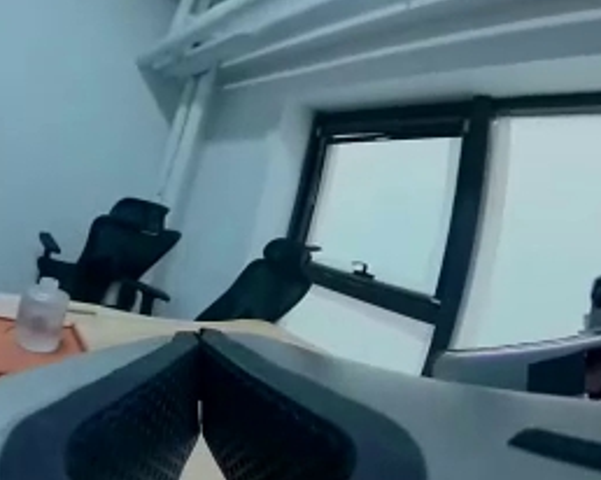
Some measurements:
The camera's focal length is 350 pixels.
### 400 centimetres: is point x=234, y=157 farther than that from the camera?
no

